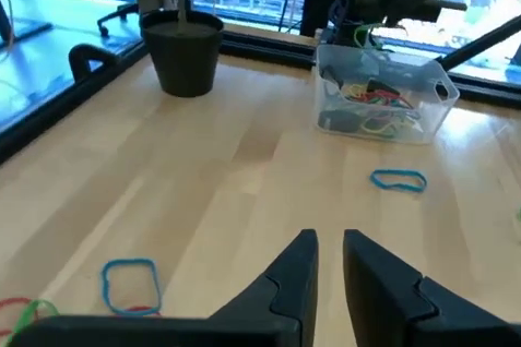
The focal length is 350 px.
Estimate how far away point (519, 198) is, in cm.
46.0
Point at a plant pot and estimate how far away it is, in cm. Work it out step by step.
Position in the image: (185, 50)
Endpoints: (150, 52), (217, 55)
Span in pixels = sqrt((217 - 150)^2 + (55 - 52)^2) = 67 px
Real span: about 9.6 cm
Distance from the camera = focal length * real span / span in pixels = 350 * 9.6 / 67 = 50.1 cm
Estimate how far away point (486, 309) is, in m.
0.330
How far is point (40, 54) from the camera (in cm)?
251.0
